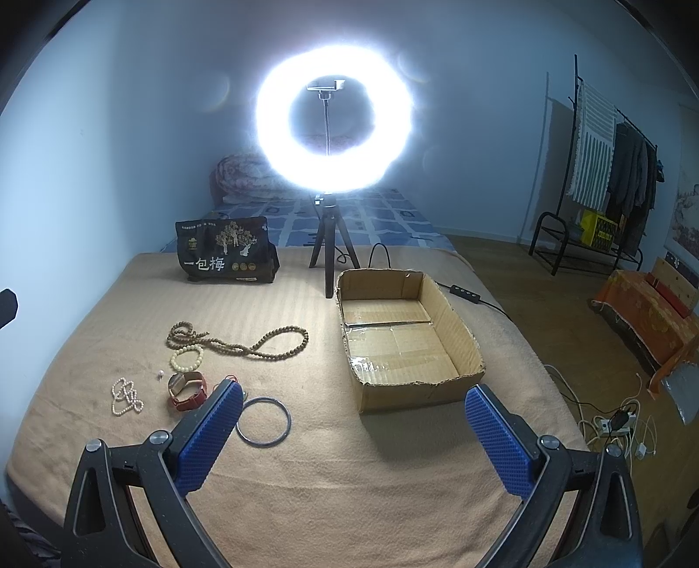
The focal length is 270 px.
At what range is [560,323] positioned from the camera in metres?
1.04

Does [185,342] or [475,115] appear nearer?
[185,342]

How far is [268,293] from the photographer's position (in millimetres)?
527

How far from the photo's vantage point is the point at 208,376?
0.34m

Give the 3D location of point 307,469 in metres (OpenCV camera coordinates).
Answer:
(-0.049, 0.181, 0.252)

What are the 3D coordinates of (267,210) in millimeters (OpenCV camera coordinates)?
(-358, -395, 1055)

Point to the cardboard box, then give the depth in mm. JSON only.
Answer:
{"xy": [463, 337], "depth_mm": 369}

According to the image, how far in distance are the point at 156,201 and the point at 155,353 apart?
0.64 metres

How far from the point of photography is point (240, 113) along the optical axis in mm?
1209

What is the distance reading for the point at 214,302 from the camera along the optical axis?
0.49 metres

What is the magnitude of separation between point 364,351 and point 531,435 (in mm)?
340

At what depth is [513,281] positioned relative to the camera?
4.481ft

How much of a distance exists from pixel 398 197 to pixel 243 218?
3.688 ft

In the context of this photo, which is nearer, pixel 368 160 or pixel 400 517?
pixel 400 517

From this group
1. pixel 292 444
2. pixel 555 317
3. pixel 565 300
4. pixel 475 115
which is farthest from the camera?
pixel 475 115

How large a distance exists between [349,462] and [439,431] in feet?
0.39

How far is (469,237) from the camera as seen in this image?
74.72 inches

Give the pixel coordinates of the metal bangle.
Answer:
[263,420]

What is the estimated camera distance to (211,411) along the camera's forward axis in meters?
0.08
